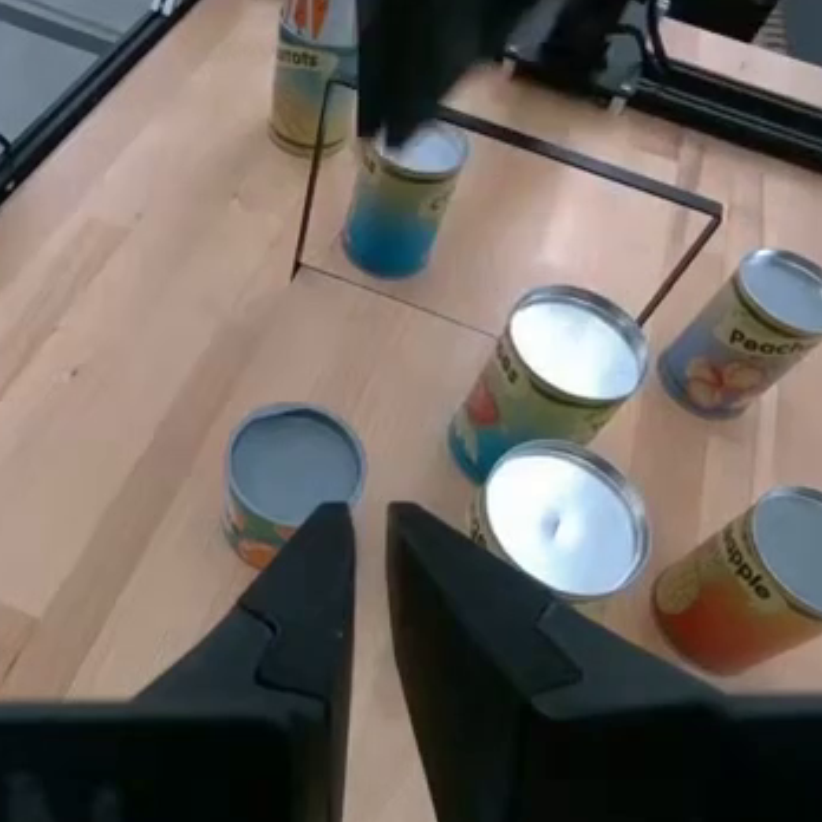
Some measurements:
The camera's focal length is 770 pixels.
Would the gripper fingertips be able to reach the pale-blue-topped can at pixel (407, 175) by moving at most 60 cm in a straight line?
A) Yes
B) No
Answer: A
Looking at the image, is the silver-topped corn can at pixel (565, 372) to the left or to the right of the gripper's fingertips?
A) right
B) left
Answer: A
Up or down in the image: which way must the pale-blue-topped can at pixel (407, 175) move to reach the silver-topped corn can at pixel (565, 372)?
A) up
B) down
Answer: B
So if the arm pushes the gripper 30 cm forward, do the fingertips end up past the silver-topped corn can at pixel (565, 372) or not?
A) No
B) Yes
Answer: B
